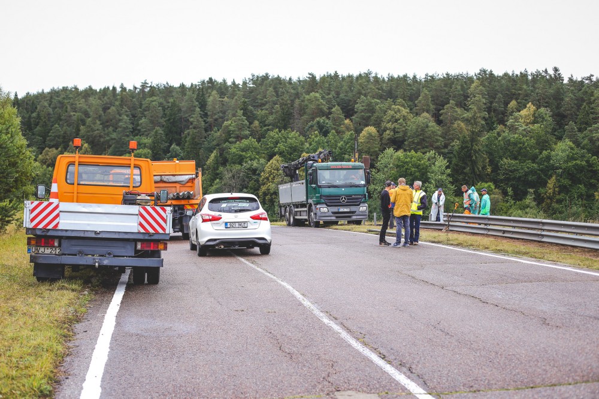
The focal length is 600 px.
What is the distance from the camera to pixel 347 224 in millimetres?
32531

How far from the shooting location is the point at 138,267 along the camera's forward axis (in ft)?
33.4

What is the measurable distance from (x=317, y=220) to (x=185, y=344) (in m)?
23.7

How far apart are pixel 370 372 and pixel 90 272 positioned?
815 centimetres

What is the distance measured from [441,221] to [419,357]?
19.9 m

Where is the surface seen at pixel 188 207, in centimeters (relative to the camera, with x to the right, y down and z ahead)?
(-434, 32, 2341)

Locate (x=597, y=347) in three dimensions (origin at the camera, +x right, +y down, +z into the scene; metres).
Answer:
(2.81, 1.39, 5.64)

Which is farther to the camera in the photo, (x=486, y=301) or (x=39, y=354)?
(x=486, y=301)

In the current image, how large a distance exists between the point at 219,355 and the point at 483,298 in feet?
14.5

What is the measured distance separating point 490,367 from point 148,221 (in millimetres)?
6434

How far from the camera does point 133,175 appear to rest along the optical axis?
12.4 meters

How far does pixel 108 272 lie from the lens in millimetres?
12102

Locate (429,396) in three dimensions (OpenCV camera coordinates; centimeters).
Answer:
(96, 144, 439)

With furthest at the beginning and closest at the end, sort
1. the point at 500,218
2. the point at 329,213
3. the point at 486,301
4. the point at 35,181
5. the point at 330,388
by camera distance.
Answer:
the point at 329,213
the point at 35,181
the point at 500,218
the point at 486,301
the point at 330,388

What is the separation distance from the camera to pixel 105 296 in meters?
9.23

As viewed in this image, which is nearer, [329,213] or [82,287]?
[82,287]

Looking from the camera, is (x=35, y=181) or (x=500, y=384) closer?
(x=500, y=384)

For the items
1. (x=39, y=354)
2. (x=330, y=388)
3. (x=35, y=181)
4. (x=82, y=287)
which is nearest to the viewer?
(x=330, y=388)

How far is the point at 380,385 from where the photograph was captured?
15.3 feet

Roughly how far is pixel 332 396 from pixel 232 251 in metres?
12.6

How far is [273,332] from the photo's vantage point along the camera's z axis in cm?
659

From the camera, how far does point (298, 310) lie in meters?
7.80

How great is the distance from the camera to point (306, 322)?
709 cm
